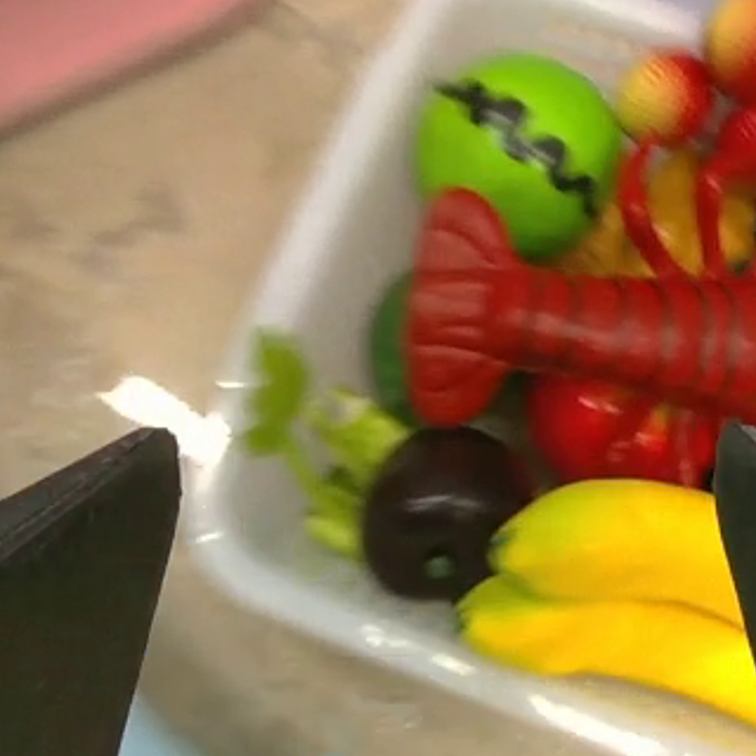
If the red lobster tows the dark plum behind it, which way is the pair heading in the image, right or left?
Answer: Right.
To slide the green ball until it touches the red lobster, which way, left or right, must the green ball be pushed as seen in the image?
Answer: Right.
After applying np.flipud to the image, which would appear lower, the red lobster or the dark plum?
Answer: The red lobster.
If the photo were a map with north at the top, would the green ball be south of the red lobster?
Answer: No.
